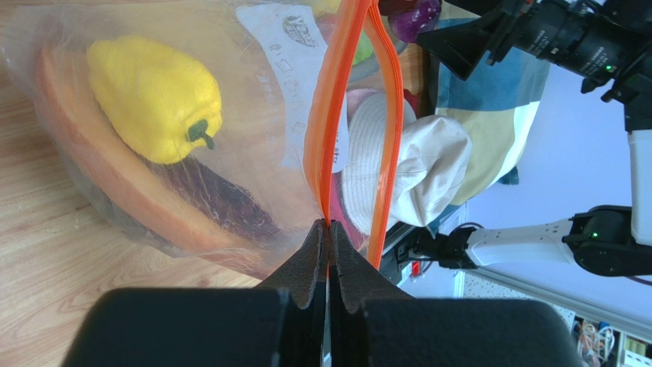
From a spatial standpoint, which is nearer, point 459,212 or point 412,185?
point 412,185

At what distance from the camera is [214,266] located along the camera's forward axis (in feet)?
1.306

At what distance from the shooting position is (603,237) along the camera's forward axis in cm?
46.8

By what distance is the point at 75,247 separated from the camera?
288 mm

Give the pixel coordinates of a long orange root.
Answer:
(114, 191)

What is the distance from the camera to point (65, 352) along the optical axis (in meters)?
0.298

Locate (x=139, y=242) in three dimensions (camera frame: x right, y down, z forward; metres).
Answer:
(-0.191, 0.056, 0.327)

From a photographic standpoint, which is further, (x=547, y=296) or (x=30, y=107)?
(x=547, y=296)

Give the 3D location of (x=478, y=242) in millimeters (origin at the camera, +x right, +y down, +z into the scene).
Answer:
(294, 112, 655)

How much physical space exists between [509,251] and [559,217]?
38.3 cm

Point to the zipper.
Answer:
(336, 99)

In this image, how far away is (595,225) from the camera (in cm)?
48.4

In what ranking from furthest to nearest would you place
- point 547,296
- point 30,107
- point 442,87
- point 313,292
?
point 547,296
point 442,87
point 30,107
point 313,292

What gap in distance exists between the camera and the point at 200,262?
384mm

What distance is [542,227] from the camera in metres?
0.565

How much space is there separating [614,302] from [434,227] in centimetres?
53.2

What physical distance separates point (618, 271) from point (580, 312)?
1.737ft

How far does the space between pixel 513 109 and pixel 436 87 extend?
0.156 meters

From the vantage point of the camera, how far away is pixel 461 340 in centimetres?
3.0
